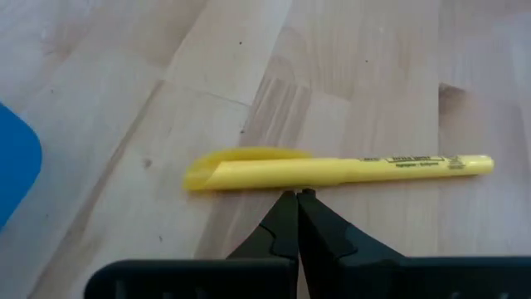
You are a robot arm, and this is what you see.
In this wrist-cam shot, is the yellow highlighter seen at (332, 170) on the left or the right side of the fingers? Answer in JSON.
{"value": "right"}
